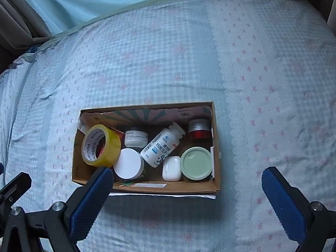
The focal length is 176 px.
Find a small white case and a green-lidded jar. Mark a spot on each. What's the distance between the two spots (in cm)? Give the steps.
Small white case: at (171, 168), depth ≈ 35.4 cm
Green-lidded jar: at (197, 162), depth ≈ 33.8 cm
Offset across the image ≈ 5.5 cm
Depth offset = 35.4 - 33.8 = 1.6 cm
Straight-line distance = √(offset across the image² + depth offset²) = √(5.5² + 1.6²) = 5.7 cm
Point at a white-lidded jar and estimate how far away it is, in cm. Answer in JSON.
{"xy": [128, 163], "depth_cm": 34.5}
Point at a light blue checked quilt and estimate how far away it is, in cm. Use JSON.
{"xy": [272, 65], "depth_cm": 42.4}
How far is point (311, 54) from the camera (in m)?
0.413
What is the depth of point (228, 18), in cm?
50.4
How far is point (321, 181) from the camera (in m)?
0.299
